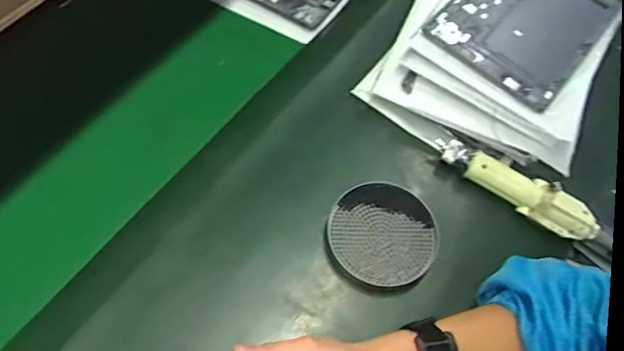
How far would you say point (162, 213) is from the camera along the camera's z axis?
1.769 ft

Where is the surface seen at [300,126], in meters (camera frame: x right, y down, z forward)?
(-0.013, -0.056, 0.616)

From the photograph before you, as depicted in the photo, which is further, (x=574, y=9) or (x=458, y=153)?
(x=574, y=9)

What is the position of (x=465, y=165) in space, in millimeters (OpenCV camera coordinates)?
(171, -11, 596)

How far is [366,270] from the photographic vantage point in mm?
542

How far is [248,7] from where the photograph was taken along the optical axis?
0.72 metres

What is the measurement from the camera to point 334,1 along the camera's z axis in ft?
2.35

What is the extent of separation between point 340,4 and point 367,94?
0.489 feet

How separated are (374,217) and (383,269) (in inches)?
2.21

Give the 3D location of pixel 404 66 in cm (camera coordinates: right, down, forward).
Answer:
(10.7, -12.6, 62.5)

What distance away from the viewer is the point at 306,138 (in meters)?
0.62

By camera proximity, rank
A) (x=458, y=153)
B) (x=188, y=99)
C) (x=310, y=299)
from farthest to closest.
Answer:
(x=188, y=99) → (x=458, y=153) → (x=310, y=299)

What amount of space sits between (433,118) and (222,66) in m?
0.27

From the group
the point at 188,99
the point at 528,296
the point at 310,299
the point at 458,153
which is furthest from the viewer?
the point at 188,99

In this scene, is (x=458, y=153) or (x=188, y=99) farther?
(x=188, y=99)

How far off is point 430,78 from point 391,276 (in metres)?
0.23

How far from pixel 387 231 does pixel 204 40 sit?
34.2 centimetres

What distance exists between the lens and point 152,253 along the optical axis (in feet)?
1.74

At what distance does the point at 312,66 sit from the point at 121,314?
13.30 inches

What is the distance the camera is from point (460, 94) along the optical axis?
0.61m

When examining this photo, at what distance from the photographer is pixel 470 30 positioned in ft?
2.05

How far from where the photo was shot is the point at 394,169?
0.62 m

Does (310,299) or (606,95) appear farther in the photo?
(606,95)
